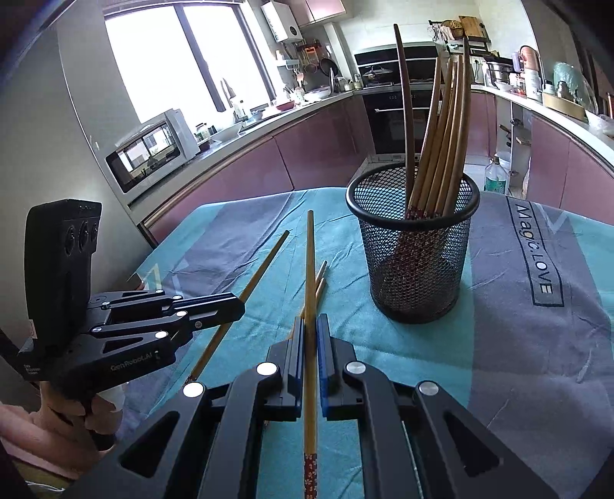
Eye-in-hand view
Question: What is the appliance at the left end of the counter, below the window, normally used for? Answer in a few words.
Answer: Heating food

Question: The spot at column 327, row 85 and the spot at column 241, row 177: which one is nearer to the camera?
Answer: the spot at column 241, row 177

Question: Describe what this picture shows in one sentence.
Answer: In a kitchen, a gripper holds a thin wooden stick over a table with a blue and grey cover, where more sticks lie loose and others stand in a black mesh cup.

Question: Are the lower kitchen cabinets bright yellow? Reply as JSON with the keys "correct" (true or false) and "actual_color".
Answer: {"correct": false, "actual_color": "purplish pink"}

